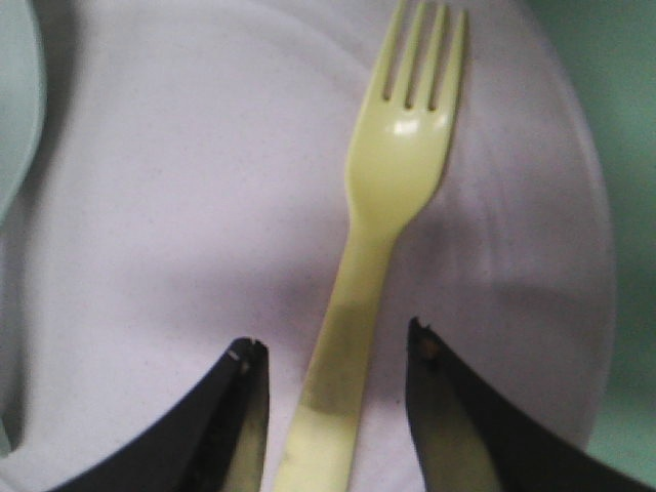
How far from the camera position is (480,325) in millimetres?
141

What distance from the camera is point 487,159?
0.133m

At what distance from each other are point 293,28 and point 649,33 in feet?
0.309

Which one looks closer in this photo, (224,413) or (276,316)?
(224,413)

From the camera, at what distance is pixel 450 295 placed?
143 mm

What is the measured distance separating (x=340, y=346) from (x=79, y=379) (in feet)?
0.281

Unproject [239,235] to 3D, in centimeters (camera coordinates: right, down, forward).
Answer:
(-2.5, 0.0, 15.0)

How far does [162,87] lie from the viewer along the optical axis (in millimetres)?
147

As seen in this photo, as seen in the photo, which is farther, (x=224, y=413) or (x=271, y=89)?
(x=271, y=89)

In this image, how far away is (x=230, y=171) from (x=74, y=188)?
48 millimetres

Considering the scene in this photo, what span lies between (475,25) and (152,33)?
0.292 ft

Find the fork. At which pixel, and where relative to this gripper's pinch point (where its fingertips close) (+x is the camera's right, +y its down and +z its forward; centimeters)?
[382,236], offset (1.3, -3.1, 2.1)

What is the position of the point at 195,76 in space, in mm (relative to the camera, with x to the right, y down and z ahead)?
(-37, -45, 146)

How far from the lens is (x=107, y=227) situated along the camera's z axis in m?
0.154

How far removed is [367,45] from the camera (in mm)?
140

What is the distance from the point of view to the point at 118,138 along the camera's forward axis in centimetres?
15.0

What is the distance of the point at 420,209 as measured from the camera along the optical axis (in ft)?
0.456

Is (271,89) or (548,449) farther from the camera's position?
(271,89)
